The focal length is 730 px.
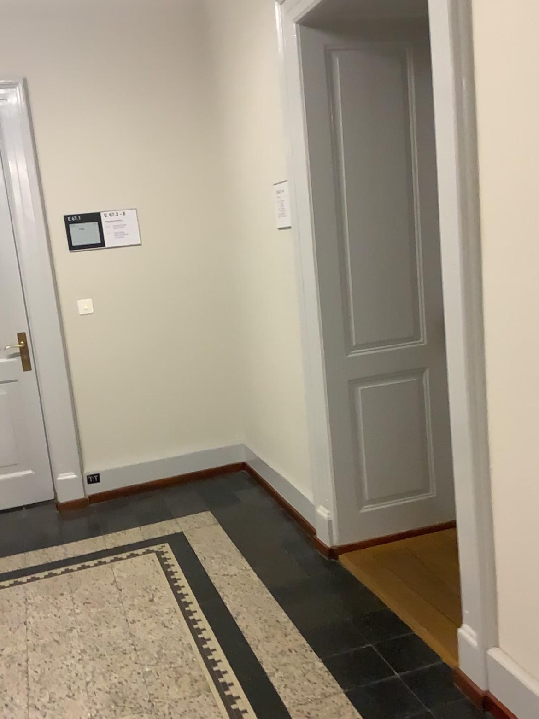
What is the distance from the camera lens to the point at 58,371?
4331 mm

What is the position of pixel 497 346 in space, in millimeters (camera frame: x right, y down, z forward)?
(621, -35, 2012)

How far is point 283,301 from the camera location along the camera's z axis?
3611mm

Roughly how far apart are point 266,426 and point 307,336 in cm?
108

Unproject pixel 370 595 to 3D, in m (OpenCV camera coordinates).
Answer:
(0.41, 0.96, 3.00)

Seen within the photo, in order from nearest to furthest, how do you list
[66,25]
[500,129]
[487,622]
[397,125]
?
1. [500,129]
2. [487,622]
3. [397,125]
4. [66,25]

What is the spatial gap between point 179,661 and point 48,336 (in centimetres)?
229

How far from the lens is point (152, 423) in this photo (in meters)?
4.59

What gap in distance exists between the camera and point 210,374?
4705mm

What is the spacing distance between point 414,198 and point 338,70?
2.12 feet

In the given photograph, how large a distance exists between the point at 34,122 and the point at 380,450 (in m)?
2.65

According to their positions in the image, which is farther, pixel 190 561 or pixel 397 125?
pixel 190 561

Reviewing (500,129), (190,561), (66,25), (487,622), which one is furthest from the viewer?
(66,25)

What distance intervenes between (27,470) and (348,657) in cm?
264

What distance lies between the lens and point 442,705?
7.58 ft

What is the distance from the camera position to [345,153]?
10.4 feet

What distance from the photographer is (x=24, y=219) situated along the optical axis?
426 centimetres

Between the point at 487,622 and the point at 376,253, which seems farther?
the point at 376,253

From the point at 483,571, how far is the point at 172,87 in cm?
333

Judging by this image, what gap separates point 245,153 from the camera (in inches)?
155

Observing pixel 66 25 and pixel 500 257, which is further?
pixel 66 25

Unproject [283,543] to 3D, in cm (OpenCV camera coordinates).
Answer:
(7, 91, 362)

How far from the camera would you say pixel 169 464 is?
4638 millimetres
